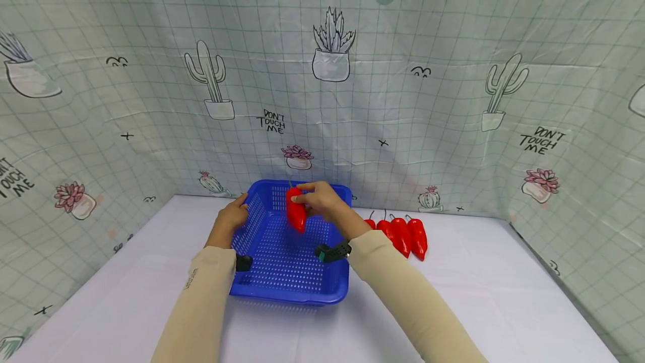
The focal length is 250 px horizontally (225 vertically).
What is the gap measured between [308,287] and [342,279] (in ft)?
0.417

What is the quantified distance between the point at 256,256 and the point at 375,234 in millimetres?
319

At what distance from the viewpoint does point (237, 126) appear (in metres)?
0.561

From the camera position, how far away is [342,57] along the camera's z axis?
0.448 m

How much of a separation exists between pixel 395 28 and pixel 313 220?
19.62 inches

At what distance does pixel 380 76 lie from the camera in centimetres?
47.5

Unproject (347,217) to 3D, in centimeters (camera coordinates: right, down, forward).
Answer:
(4.9, 6.8, 42.2)

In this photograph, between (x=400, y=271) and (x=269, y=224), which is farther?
(x=269, y=224)

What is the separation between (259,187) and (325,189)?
0.235m

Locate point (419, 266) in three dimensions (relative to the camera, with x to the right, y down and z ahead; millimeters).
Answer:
(230, 215, 565)

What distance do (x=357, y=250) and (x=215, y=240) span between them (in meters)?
0.240

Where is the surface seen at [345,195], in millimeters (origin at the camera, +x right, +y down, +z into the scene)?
(67, 39, 631)

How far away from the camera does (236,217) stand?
486mm

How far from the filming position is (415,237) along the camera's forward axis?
60.6 cm

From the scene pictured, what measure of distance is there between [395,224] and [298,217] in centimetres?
28.3

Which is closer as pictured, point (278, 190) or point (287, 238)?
point (287, 238)

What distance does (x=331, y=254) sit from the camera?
1.312ft

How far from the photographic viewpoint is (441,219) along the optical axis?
0.701 meters

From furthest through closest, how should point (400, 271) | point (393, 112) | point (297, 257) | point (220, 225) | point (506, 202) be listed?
point (506, 202) → point (297, 257) → point (393, 112) → point (220, 225) → point (400, 271)

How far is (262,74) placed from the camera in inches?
18.48

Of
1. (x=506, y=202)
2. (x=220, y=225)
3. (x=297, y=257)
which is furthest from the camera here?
(x=506, y=202)

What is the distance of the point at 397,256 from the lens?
0.354m
